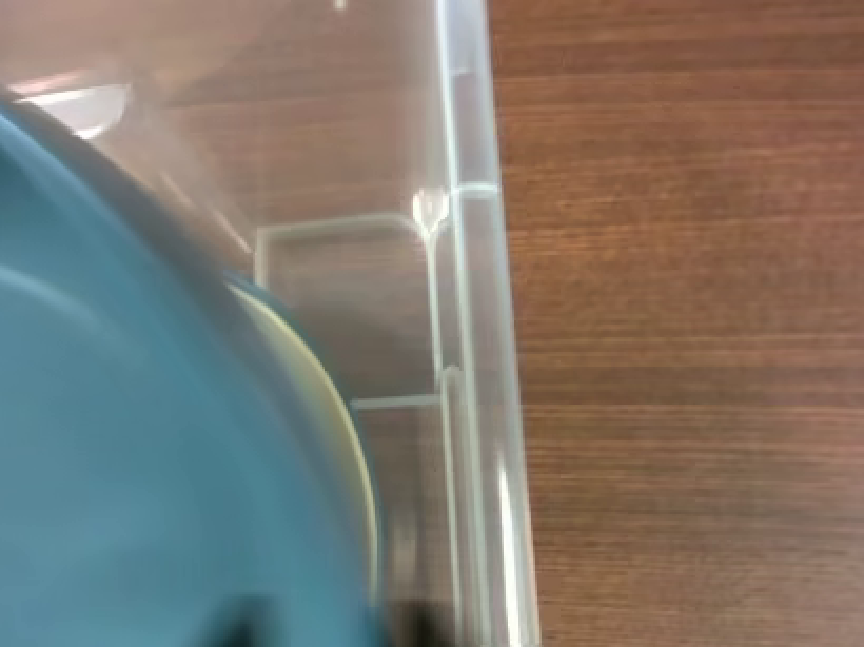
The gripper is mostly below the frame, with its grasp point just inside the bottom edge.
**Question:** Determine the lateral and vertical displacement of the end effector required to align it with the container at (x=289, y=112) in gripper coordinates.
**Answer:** 2.8 cm to the left / 5.3 cm up

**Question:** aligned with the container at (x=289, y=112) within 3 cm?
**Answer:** nope

